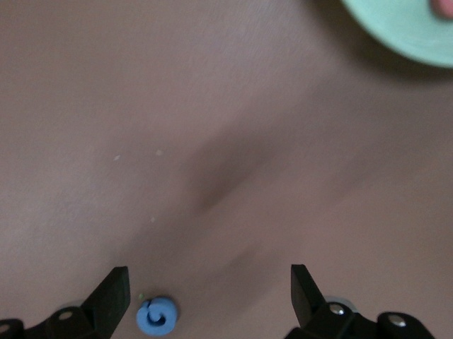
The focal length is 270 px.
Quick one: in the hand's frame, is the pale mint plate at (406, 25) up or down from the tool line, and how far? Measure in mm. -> You'd move 151 millimetres up.
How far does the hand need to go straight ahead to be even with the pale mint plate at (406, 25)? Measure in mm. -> Approx. 27 millimetres.
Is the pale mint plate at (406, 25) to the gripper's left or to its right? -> Right, judging by the image.
